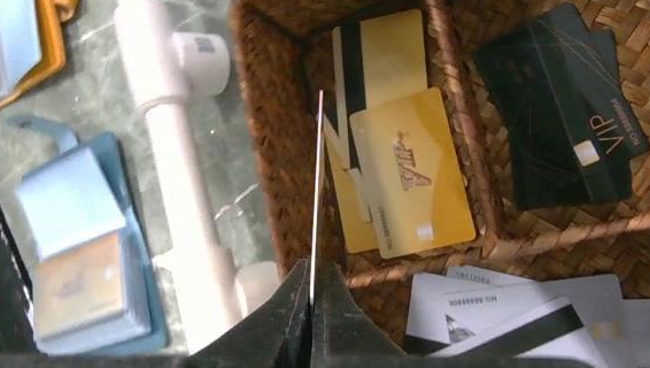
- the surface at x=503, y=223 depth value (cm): 23.9
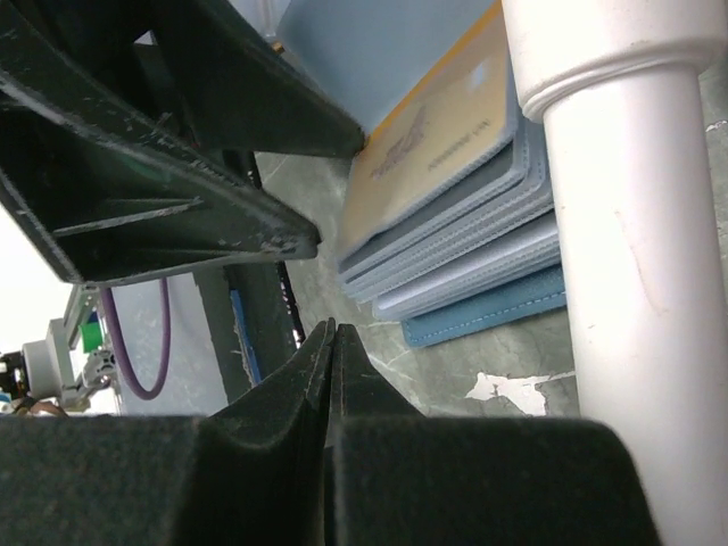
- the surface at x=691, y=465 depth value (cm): 8.0
